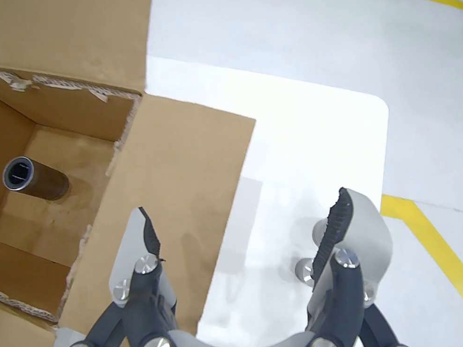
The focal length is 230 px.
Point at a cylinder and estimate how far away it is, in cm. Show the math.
Position in the image: (35, 180)
Edges: (29, 195), (43, 164)
Apparent size = √((43 − 29)² + (195 − 164)²) = 34 px
True size ≈ 5.0 cm
Depth = focal length × true size / apparent size = 230 × 5.0 / 34 = 33.8 cm
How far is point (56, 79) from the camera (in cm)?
23.6
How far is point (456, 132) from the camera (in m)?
1.01
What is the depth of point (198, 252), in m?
0.19
